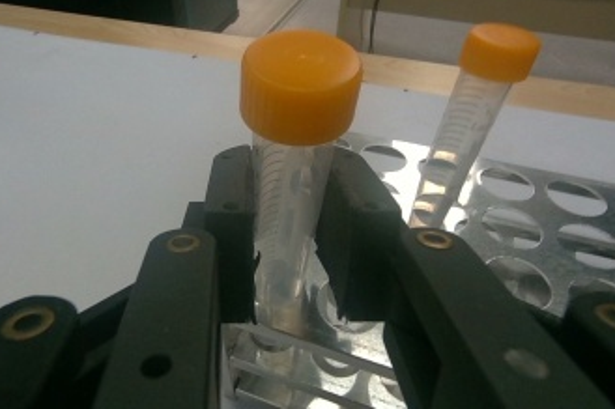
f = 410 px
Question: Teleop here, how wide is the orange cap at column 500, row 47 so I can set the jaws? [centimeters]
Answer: 2.0

